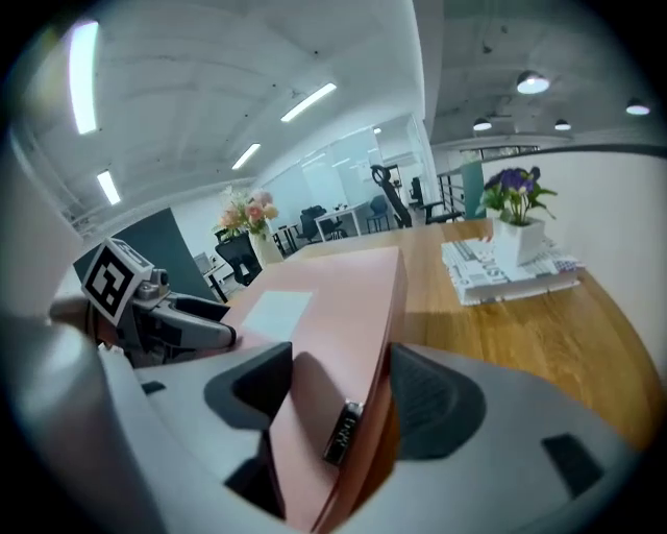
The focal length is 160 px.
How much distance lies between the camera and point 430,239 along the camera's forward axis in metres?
0.450

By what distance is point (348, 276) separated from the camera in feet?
0.432

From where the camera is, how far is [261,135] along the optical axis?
3.276 meters

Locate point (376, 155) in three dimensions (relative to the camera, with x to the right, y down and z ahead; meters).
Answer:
(0.816, -2.463, 3.068)

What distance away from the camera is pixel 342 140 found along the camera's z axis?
316.0 centimetres

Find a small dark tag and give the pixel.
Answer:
(344, 433)

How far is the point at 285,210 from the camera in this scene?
4676 millimetres

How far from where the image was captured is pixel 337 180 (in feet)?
12.071

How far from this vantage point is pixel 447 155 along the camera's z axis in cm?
414.2

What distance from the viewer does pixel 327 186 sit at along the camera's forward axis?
3.843 m

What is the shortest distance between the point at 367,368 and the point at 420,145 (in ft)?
13.190

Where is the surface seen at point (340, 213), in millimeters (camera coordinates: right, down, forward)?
(-2, -1101, 3216)

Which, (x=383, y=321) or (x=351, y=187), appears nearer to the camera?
(x=383, y=321)

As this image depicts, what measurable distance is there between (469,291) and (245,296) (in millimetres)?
307

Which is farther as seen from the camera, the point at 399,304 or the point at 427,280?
the point at 427,280

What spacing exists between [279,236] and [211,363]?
485.0cm

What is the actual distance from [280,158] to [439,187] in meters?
4.344
